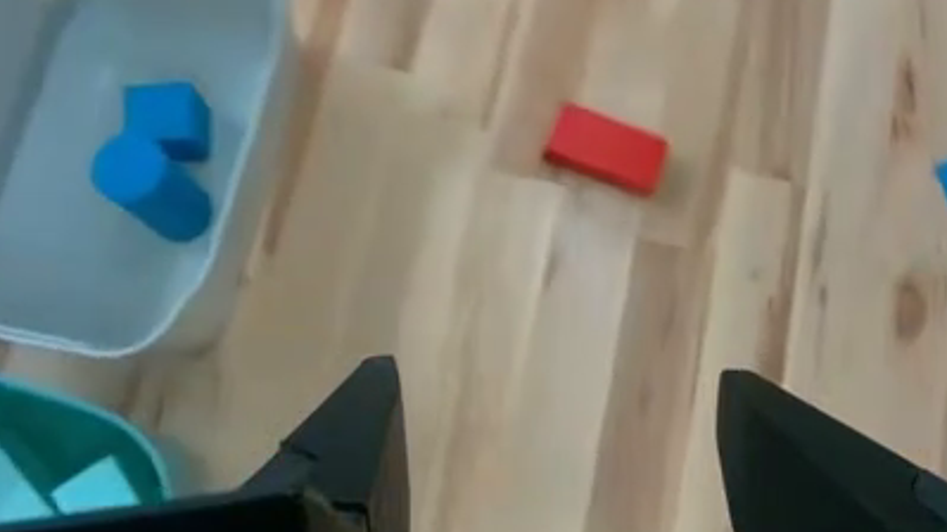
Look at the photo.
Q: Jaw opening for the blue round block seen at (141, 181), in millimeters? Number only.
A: 28
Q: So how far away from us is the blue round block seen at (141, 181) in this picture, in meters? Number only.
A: 0.323
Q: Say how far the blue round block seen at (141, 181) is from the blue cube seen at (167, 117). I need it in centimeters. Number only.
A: 5.3
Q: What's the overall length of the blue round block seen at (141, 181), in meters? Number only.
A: 0.061
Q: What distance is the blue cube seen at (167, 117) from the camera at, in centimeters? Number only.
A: 36.1
